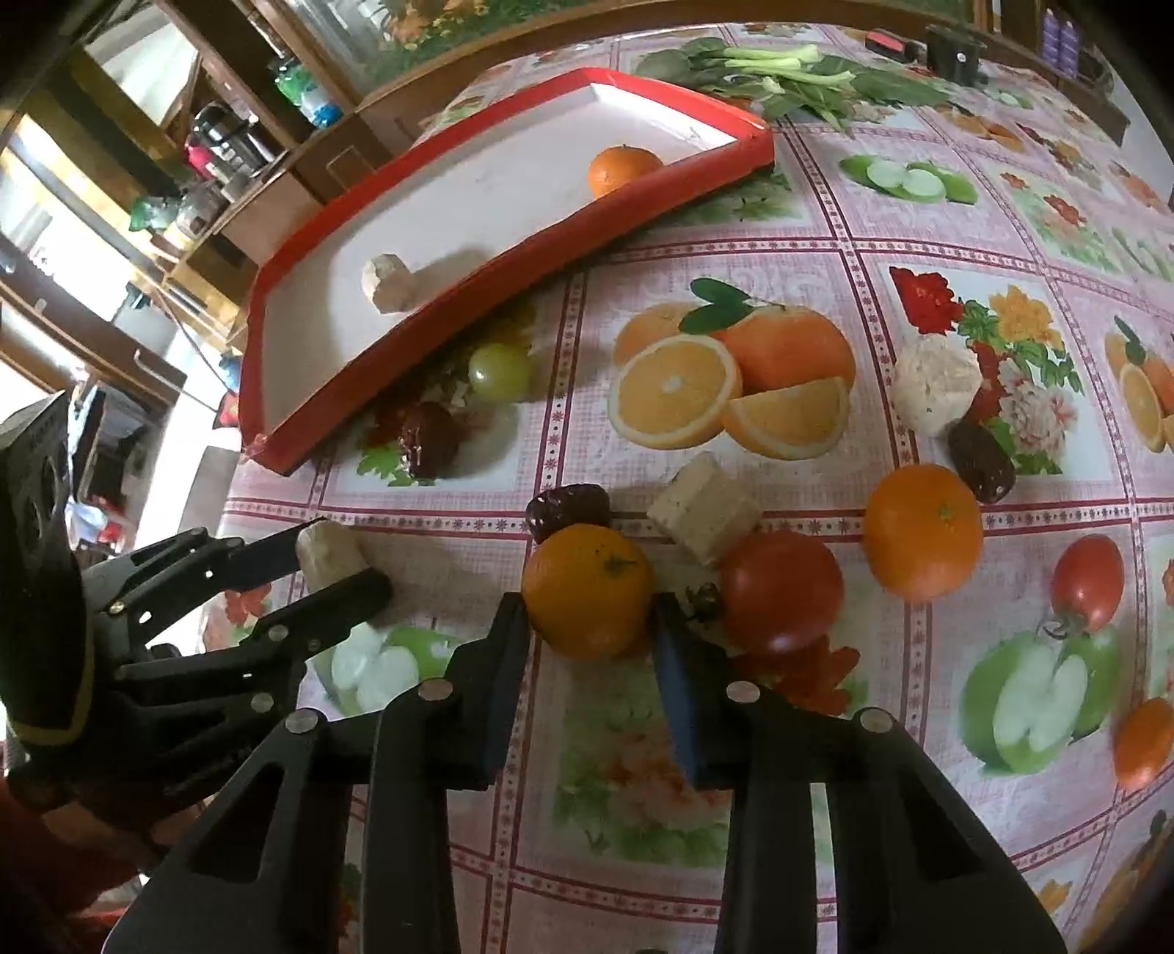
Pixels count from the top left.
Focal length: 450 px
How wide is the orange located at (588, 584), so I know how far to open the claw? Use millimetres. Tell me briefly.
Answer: The orange located at (588, 584) has a width of 33 millimetres.
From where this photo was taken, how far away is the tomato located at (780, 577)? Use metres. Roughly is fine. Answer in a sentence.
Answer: Measured from the camera, the tomato located at (780, 577) is 0.10 metres away.
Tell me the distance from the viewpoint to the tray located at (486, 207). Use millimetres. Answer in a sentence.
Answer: Looking through the camera, the tray located at (486, 207) is about 219 millimetres away.
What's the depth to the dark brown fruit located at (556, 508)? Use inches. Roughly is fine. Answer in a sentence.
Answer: The dark brown fruit located at (556, 508) appears at a camera distance of 5 inches.
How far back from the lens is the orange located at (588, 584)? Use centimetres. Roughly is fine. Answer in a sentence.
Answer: From the lens, the orange located at (588, 584) is about 11 centimetres away.
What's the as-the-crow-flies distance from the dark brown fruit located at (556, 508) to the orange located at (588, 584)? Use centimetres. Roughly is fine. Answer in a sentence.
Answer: The distance separating the dark brown fruit located at (556, 508) and the orange located at (588, 584) is roughly 3 centimetres.
